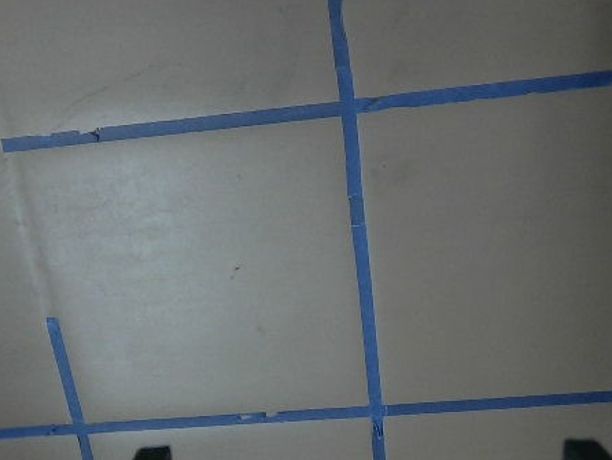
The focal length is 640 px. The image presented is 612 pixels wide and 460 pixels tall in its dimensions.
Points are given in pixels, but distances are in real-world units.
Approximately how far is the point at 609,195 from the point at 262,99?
0.247 meters

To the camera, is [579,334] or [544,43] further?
[579,334]

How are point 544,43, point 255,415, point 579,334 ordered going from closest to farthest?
point 544,43, point 579,334, point 255,415

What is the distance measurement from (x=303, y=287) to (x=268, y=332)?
0.048 meters

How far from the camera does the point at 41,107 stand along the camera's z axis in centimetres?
45.1

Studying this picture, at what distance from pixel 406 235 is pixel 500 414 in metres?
0.165

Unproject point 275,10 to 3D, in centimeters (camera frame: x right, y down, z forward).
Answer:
(-2.0, -14.3, 41.6)

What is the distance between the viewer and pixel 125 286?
0.489 metres

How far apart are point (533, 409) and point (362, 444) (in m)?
0.136

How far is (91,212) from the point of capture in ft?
1.550

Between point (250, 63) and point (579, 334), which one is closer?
point (250, 63)

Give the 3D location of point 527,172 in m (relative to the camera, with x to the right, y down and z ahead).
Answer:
(0.152, -0.040, 0.435)

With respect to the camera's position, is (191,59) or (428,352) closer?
(191,59)

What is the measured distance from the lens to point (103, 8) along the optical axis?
42.6 centimetres

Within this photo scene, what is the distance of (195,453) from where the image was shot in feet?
1.747

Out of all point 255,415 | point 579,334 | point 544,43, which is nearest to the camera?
point 544,43

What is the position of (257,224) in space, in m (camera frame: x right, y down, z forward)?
(-0.035, -0.004, 0.464)

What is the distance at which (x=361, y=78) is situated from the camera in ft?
1.396

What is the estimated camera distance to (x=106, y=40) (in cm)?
43.2

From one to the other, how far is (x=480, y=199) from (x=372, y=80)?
0.112 m

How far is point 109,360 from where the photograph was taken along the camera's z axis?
1.677 feet

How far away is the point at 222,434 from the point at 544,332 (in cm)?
26.6

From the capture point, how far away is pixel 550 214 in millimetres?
443
